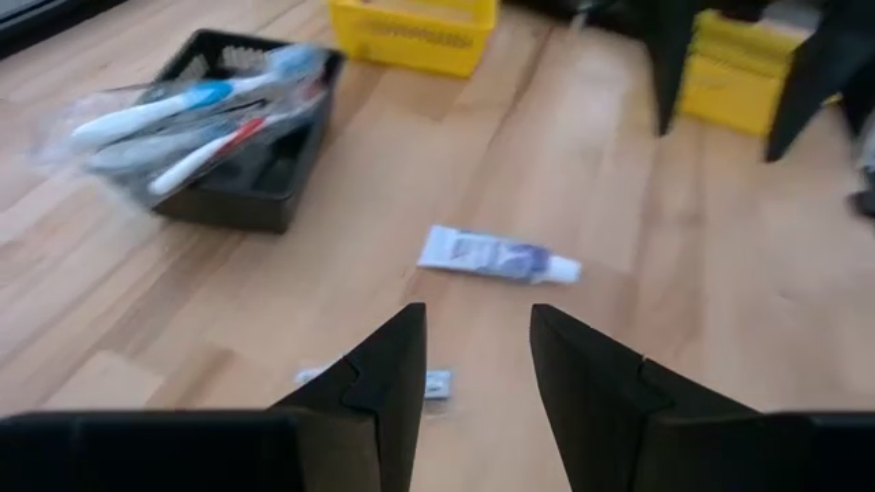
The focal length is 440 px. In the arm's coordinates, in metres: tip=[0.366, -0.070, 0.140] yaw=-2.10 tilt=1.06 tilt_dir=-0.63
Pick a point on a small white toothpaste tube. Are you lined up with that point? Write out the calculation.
Small white toothpaste tube: pixel (460, 250)
Where the gripper would land if lowered straight down: (413, 474)
Offset right in the image ≈ 0.022 m
Offset up in the image ≈ 0.131 m
Image right, in the arm's axes = (cos(yaw), sin(yaw)) = (cos(-2.10), sin(-2.10)) = (-0.505, -0.863)
Image up, in the arm's axes = (-sin(yaw), cos(yaw)) = (0.863, -0.505)
Move = offset right × image right + offset up × image up = 0.022 × (-0.505, -0.863) + 0.131 × (0.863, -0.505) = (0.102, -0.085) m
Target = tip + move = (0.366, -0.070) + (0.102, -0.085) = (0.468, -0.155) m
Distance to move = √(0.102² + (-0.085)²) = 0.133 m
Lined up (within 0.02 m)? 0.133 ≥ 0.02, so no
